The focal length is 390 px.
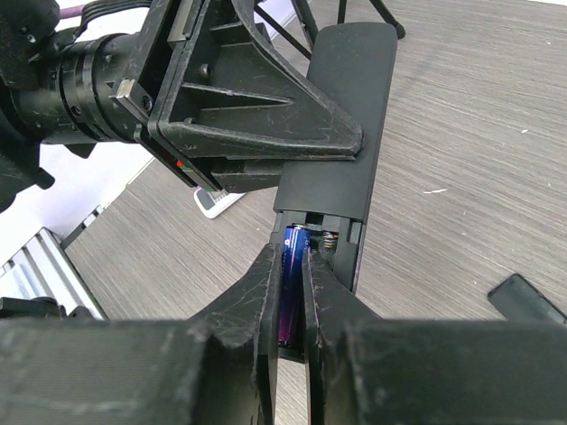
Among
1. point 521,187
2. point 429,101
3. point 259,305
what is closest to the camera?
point 259,305

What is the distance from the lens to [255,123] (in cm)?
16.7

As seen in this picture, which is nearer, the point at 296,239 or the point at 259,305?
the point at 259,305

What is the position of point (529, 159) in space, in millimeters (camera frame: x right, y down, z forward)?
(269, -58, 413)

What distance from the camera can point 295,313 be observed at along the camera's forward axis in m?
0.130

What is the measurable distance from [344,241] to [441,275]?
0.285m

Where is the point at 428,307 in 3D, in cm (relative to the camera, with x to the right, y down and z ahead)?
(14.3, 9.3, 37.7)

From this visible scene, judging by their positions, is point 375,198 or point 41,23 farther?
point 375,198

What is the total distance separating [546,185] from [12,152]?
0.456 metres

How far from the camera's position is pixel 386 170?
477 millimetres

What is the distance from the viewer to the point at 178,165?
0.191 meters

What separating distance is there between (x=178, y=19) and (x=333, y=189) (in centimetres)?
11.3

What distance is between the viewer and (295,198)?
156 millimetres

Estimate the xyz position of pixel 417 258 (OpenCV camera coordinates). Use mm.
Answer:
(142, 49, 406)

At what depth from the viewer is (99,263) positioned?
0.589 meters

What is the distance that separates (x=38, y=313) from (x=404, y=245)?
1.281 feet

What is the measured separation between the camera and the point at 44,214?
0.688 metres

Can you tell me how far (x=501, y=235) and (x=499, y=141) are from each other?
12.2cm

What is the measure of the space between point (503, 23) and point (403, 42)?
13.6 centimetres

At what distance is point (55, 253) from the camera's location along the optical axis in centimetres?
63.8

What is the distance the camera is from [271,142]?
0.157m

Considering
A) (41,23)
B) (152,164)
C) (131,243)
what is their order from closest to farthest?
(41,23), (131,243), (152,164)

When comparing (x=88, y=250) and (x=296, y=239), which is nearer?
(x=296, y=239)
